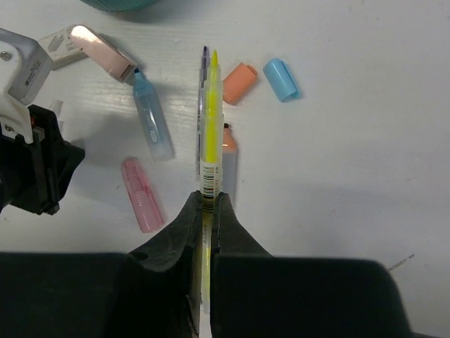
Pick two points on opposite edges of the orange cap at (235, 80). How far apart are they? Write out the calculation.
Physical size ≈ 2.5 cm
Edges: (228, 74), (247, 91)
Size in the image = √((247 - 228)² + (91 - 74)²) = 25 px
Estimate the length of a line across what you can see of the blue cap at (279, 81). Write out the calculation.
Physical size ≈ 2.2 cm
Edges: (272, 86), (291, 75)
Size in the image = √((291 - 272)² + (86 - 75)²) = 22 px
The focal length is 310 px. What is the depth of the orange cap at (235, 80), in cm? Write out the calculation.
Distance from the camera = focal length × physical size / size in the image = 310 × 2.5 / 25 = 31.0 cm
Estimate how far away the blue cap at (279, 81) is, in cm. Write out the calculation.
Distance from the camera = focal length × physical size / size in the image = 310 × 2.2 / 22 = 31.0 cm
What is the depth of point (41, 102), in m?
0.359
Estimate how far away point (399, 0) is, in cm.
29.4
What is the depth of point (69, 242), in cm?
37.1
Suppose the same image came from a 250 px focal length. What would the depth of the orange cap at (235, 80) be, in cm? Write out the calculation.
Distance from the camera = focal length × physical size / size in the image = 250 × 2.5 / 25 = 25.0 cm
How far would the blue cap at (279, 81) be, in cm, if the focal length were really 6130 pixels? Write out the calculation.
Distance from the camera = focal length × physical size / size in the image = 6130 × 2.2 / 22 = 613.0 cm
